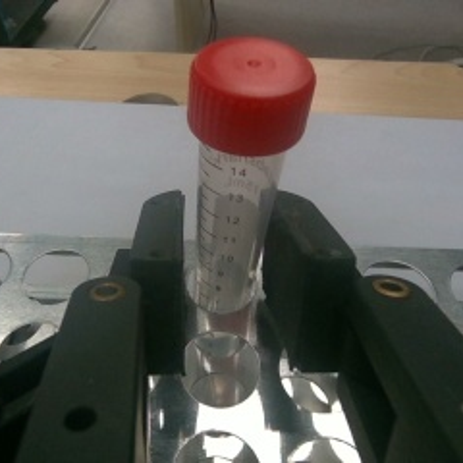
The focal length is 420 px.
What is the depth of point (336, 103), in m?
0.310
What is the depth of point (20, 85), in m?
0.341
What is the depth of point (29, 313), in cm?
10.2
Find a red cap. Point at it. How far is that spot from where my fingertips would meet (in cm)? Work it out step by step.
Where the fingertips would meet: at (227, 255), depth ≈ 11.2 cm
Red cap: at (253, 80), depth ≈ 5.9 cm
Forward = object depth − fingertip depth = 5.9 − 11.2 = -5.3 cm
Right of the fingertips ≈ -0.1 cm
Down from the fingertips ≈ -2.8 cm
Straight-line distance = √(forward² + right² + down²) = √((-5.3)² + (-0.1)² + (-2.8)²) = 6.0 cm
